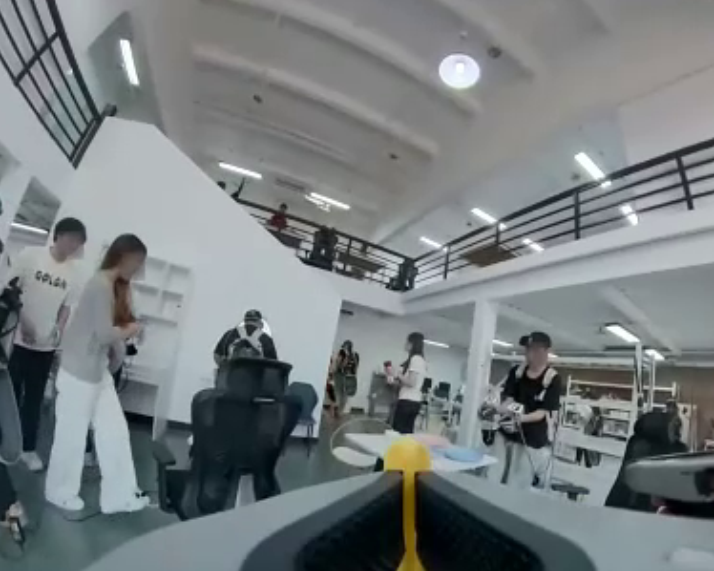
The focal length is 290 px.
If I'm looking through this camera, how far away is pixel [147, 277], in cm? 302.0
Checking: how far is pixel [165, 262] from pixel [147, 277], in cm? 25.6
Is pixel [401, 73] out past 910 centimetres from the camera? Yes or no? No
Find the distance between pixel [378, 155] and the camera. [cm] 669.5
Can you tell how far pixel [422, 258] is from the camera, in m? 6.344
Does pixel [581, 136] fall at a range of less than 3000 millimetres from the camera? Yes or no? No
